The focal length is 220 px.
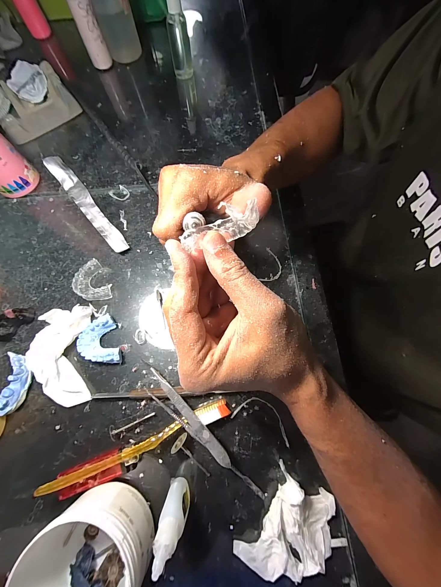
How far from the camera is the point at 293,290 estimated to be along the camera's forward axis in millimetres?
283

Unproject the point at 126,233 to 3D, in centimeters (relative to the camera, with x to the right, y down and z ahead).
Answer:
(-13.4, -8.6, 31.3)

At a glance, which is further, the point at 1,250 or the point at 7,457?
the point at 1,250

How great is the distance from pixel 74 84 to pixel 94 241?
1.056ft

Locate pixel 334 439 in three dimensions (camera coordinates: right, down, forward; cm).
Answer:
(8.0, 10.2, 15.3)

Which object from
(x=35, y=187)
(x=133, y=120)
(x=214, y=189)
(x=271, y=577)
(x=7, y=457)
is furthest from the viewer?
(x=133, y=120)

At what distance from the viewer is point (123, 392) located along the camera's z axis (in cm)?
25.0

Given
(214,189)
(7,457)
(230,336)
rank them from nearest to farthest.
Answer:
1. (230,336)
2. (214,189)
3. (7,457)

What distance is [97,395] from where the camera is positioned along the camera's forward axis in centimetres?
24.6

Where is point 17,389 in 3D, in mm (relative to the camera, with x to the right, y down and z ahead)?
(-224, 106, 243)

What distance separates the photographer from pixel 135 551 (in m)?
0.173

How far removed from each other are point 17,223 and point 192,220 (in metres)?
0.329

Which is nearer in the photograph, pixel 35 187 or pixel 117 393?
pixel 117 393

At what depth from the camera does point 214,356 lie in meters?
0.135

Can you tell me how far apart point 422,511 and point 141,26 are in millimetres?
819

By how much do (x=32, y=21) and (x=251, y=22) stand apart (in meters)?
0.924

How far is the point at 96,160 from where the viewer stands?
35.4 centimetres

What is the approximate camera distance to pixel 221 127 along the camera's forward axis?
368mm

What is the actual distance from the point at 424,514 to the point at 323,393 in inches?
4.59

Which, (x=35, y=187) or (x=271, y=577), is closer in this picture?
(x=271, y=577)

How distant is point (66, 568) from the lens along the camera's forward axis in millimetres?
199

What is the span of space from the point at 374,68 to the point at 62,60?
636 mm

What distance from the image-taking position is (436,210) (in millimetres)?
207
